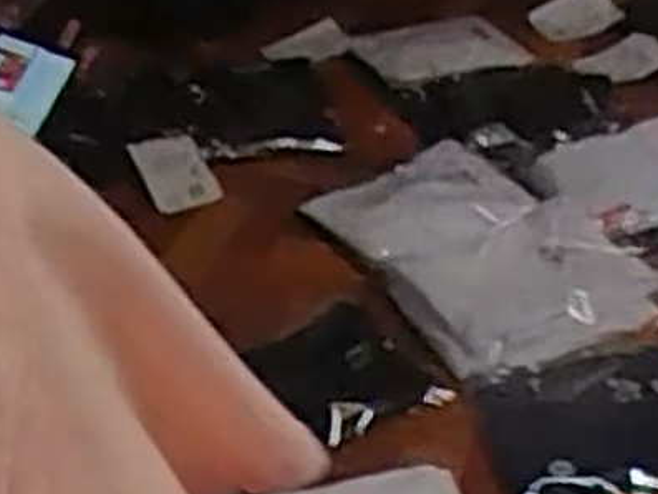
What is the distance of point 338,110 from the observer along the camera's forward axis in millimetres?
2239

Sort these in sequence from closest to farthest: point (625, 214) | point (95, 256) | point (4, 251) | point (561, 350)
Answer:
point (4, 251)
point (95, 256)
point (561, 350)
point (625, 214)

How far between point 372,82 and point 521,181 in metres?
0.47

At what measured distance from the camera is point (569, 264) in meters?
1.75

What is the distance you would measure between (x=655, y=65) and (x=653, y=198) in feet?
1.67

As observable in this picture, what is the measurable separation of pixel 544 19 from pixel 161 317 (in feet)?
8.21

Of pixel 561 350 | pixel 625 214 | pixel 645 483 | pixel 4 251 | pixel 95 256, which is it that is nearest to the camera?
pixel 4 251

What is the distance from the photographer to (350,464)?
59.37 inches

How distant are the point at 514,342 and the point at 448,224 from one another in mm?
305

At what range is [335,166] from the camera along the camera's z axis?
2164 mm

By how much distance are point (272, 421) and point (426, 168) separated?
172.6cm

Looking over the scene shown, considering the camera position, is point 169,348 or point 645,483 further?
point 645,483

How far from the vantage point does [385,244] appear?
1.80 meters

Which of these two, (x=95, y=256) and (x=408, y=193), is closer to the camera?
(x=95, y=256)

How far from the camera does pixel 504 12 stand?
2.78m

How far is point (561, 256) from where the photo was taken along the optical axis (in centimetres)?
176.9

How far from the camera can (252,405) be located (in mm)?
311

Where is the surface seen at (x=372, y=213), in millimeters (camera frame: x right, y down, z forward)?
(64, -51, 1881)

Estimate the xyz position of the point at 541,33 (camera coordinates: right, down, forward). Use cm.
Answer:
(44.6, -44.7, 266.5)

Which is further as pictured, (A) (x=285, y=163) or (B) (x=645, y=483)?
(A) (x=285, y=163)

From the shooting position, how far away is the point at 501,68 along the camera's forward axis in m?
2.35

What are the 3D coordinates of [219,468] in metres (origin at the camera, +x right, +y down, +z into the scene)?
(-0.028, 0.057, 0.326)

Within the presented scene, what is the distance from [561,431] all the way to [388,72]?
99.8 cm
